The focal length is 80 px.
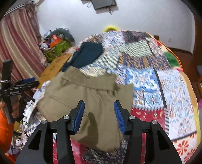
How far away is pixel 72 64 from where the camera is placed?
20.11 inches

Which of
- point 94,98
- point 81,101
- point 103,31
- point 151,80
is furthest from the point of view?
point 103,31

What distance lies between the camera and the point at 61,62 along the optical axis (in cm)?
77.0

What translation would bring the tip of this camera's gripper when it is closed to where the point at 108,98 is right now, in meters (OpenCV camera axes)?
(0.021, -0.004, 0.041)

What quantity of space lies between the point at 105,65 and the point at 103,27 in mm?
1343

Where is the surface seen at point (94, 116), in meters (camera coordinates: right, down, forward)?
(-0.008, 0.065, 0.145)

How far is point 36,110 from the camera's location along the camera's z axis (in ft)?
0.679

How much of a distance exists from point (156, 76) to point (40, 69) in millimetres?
1935

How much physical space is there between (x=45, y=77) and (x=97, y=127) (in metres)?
0.792

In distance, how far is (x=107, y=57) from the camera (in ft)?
1.270

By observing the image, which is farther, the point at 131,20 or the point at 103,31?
the point at 103,31

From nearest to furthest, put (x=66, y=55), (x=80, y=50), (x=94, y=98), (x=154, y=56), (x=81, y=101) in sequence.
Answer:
(x=81, y=101) < (x=94, y=98) < (x=154, y=56) < (x=80, y=50) < (x=66, y=55)

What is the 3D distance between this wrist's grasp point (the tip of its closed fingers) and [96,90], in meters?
0.060

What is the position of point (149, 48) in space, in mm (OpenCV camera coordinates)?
(330, -229, 392)

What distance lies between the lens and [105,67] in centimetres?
32.9

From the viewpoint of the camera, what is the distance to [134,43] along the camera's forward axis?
0.500 m

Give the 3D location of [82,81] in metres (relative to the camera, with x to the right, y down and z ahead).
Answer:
(-0.043, -0.004, 0.207)

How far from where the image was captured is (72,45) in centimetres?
169.4

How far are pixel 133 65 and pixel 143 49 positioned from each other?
20.0cm

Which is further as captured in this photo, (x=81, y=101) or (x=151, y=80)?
(x=151, y=80)

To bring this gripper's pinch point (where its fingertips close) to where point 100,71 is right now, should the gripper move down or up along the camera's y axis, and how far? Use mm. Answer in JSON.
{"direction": "up", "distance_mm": 84}

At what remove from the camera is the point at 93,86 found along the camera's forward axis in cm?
19.1

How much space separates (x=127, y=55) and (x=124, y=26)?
1.193 m

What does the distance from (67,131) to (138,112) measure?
0.591 ft

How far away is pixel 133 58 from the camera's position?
400mm

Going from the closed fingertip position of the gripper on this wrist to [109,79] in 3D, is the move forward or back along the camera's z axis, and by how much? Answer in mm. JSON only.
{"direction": "forward", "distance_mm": 63}
